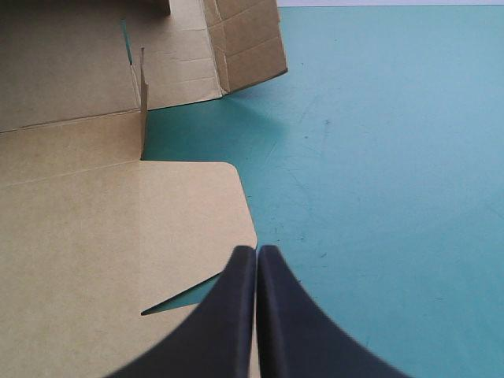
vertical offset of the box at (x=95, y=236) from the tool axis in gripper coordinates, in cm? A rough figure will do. It's 10 cm down in the gripper's frame.
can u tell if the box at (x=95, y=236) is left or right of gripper From what I can see, left.
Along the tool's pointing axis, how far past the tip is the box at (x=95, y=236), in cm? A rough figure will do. Close to 19 cm.
